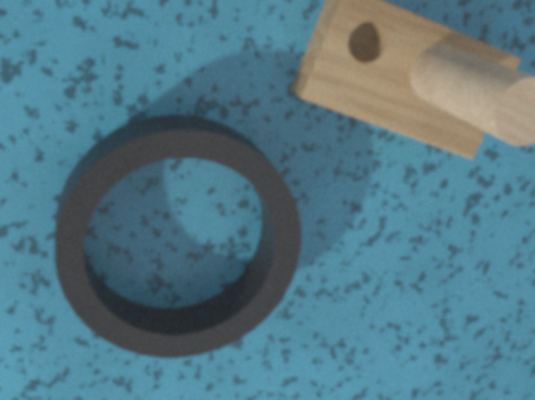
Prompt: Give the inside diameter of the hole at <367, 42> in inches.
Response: 0.6

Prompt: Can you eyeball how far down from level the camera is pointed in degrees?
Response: 65

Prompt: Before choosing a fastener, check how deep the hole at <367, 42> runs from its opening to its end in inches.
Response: 0.5

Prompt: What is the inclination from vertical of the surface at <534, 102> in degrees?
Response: 90

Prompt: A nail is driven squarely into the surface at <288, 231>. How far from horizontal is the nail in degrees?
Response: 90

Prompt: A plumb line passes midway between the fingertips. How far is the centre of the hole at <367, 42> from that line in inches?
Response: 3.7

